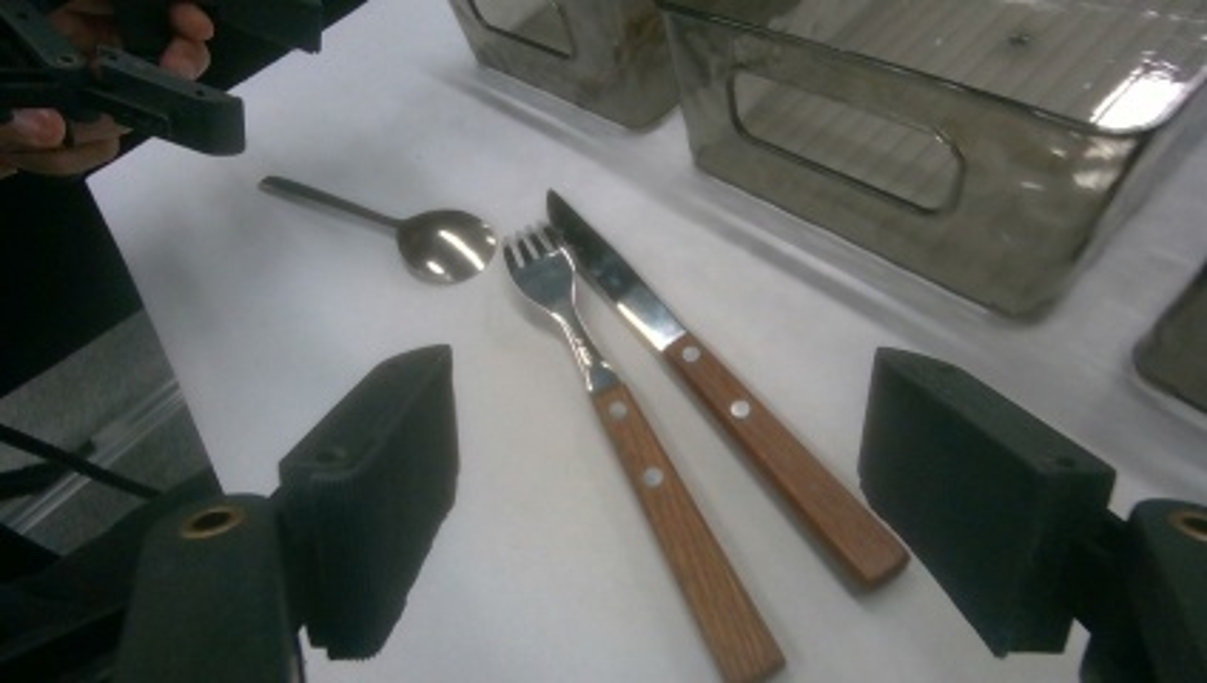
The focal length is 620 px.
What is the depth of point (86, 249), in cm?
113.2
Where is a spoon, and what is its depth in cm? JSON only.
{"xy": [445, 240], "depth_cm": 28.9}
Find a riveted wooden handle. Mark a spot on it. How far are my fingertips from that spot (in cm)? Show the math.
Where the fingertips would meet: pixel (651, 377), depth ≈ 11.2 cm
Riveted wooden handle: pixel (852, 533), depth ≈ 16.7 cm
Forward = object depth - fingertip depth = 16.7 - 11.2 = 5.5 cm
Right of the fingertips ≈ 5.9 cm
Down from the fingertips ≈ 4.5 cm
Total distance = sqrt(forward^2 + right^2 + down^2) = sqrt(5.5^2 + 5.9^2 + 4.5^2) = 9.2 cm
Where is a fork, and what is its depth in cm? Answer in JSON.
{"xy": [738, 638], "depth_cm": 16.0}
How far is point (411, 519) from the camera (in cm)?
7.9
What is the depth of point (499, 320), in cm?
25.5
